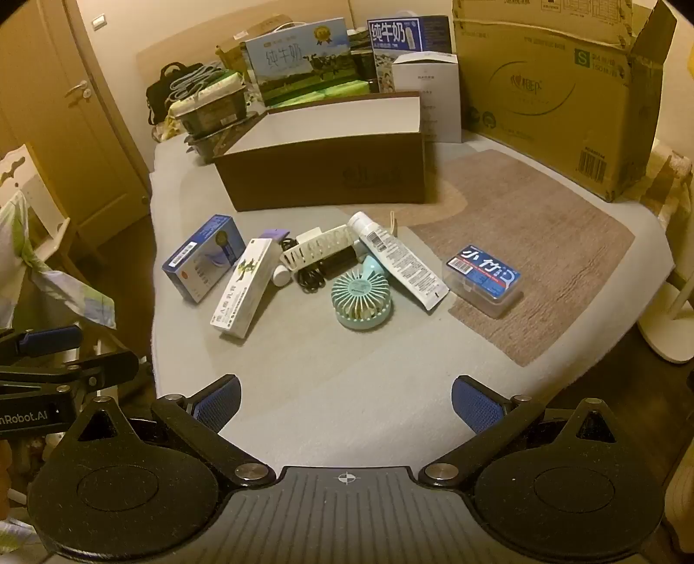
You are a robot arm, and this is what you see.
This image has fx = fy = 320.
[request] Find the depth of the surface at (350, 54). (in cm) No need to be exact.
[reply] 71 centimeters.
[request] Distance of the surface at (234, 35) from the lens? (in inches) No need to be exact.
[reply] 48 inches.
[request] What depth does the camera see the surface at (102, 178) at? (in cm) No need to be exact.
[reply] 146 centimeters.
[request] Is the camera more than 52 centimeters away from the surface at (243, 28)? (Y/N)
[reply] Y.
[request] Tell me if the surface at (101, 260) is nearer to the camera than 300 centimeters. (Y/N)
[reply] Y.
